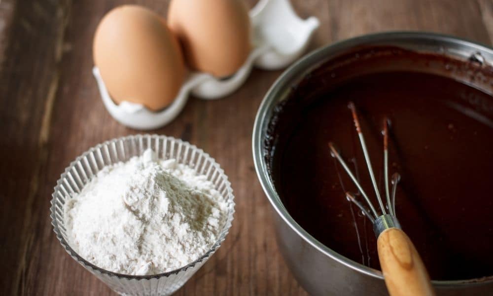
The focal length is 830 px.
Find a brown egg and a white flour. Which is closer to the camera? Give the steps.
Brown egg: pixel (138, 57), depth ≈ 40.9 cm
White flour: pixel (145, 216), depth ≈ 35.3 cm
Comparison: 35.3 < 40.9
Closer: white flour
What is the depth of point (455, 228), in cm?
37.2
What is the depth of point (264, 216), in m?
0.411
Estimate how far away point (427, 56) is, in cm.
42.7
